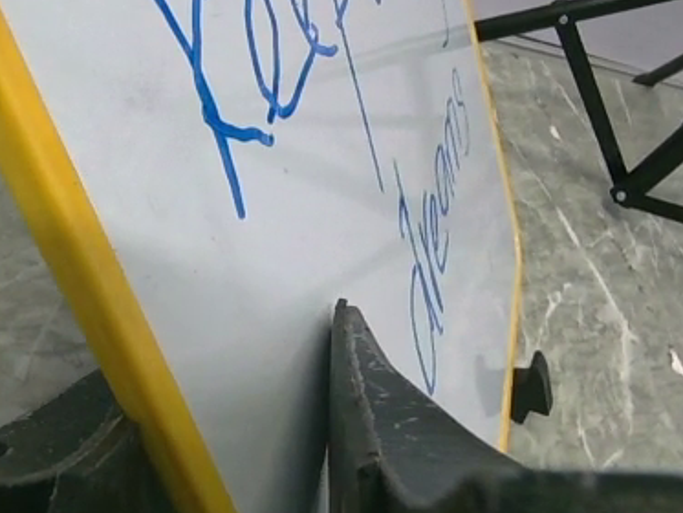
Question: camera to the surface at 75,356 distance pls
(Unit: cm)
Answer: around 28.4 centimeters

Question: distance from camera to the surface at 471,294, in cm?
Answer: around 27.4 centimeters

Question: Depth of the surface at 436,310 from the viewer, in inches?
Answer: around 8.8 inches

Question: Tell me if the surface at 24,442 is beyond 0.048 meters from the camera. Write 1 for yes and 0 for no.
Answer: 1

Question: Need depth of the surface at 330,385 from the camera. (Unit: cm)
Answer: around 10.0 centimeters

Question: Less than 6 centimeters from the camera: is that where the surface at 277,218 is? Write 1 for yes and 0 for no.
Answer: 0

